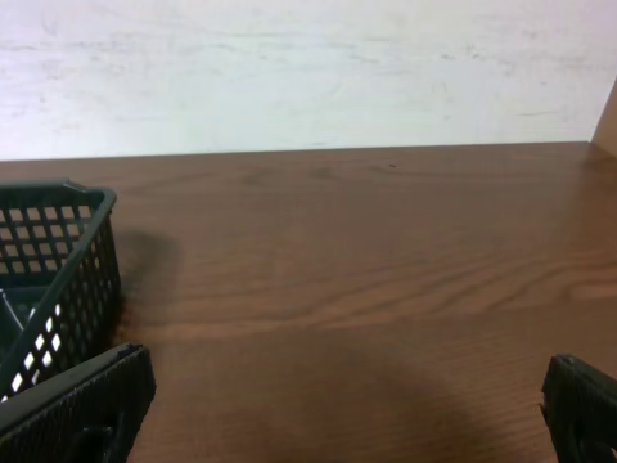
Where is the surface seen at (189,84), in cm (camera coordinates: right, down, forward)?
(-15.0, -18.8, 54.5)

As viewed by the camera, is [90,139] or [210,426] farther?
[90,139]

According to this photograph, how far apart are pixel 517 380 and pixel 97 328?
0.295m

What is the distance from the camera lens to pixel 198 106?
564 mm

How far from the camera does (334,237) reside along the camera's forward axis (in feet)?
1.394

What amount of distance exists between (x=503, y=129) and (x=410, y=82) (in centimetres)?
18.0

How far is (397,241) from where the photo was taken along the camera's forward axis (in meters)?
0.419

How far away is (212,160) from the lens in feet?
1.919

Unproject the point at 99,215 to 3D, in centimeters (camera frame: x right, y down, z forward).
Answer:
(-14.1, -1.1, 29.7)

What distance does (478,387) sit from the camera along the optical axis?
273 millimetres

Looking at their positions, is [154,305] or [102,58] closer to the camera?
[154,305]

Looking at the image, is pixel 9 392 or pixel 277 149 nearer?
pixel 9 392

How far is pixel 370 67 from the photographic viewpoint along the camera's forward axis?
1.857 ft

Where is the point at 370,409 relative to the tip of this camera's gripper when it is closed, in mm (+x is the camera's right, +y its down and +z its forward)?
(32, 79, 169)

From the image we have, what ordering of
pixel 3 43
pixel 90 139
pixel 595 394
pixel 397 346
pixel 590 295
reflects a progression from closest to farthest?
pixel 595 394
pixel 397 346
pixel 590 295
pixel 3 43
pixel 90 139

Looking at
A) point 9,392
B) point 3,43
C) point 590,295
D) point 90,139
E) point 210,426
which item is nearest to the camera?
point 9,392

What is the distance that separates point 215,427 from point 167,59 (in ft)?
1.432

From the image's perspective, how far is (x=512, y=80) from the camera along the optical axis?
59.9 cm

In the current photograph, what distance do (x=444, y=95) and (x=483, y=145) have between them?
0.108 meters

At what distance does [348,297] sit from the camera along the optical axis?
1.149 ft

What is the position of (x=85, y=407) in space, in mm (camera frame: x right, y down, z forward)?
(-39, 31, 77)

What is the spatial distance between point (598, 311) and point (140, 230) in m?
0.433

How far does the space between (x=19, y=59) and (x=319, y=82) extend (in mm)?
352

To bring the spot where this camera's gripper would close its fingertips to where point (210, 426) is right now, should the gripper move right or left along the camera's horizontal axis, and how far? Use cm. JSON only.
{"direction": "left", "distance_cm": 6.7}

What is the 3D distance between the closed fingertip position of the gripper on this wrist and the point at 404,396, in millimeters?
198

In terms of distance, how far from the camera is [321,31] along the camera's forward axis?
1.752 feet

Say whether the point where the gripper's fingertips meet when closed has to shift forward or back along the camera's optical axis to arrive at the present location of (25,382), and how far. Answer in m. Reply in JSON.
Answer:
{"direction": "forward", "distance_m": 0.115}
